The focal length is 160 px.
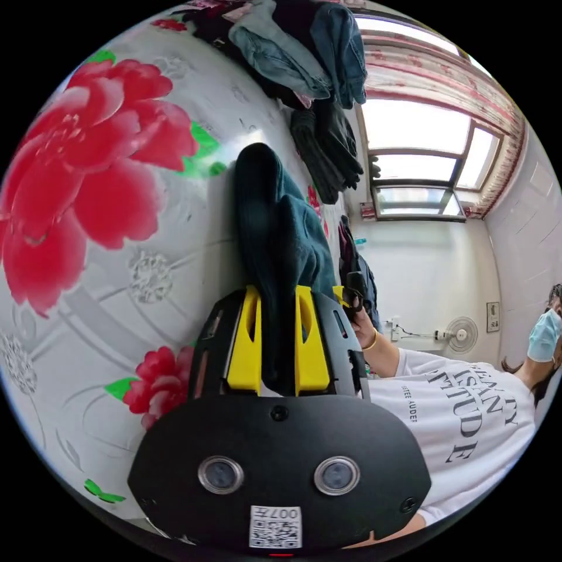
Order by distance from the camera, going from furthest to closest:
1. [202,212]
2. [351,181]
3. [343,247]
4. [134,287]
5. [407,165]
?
[407,165] → [343,247] → [351,181] → [202,212] → [134,287]

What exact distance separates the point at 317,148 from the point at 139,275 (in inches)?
25.24

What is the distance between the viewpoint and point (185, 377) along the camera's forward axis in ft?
0.408

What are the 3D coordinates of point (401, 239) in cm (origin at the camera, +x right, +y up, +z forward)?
(213.2, 82.3, 243.9)

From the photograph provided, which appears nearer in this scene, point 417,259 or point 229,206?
point 229,206

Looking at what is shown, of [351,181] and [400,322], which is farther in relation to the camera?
[400,322]

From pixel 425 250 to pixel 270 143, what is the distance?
318.6 centimetres

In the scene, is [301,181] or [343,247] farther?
[343,247]

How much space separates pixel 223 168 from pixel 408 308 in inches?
122.97

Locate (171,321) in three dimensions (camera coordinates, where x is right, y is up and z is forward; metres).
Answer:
(-0.097, -0.031, 0.123)

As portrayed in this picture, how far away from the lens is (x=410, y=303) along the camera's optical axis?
2.294m

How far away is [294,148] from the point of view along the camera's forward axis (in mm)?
431

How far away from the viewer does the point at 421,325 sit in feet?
6.980

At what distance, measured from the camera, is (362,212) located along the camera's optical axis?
106.64 inches

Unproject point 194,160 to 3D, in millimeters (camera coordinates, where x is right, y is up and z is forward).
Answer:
(-95, 134, 131)

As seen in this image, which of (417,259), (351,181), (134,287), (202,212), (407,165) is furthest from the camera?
(417,259)

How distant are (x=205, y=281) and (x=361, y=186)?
2.889m

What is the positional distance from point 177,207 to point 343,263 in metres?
1.250

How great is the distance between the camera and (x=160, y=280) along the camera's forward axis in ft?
0.377

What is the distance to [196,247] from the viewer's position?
5.84 inches

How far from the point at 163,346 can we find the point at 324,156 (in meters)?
0.704

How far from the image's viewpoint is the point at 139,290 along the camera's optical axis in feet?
0.322

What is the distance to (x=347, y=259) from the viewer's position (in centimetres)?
124.1
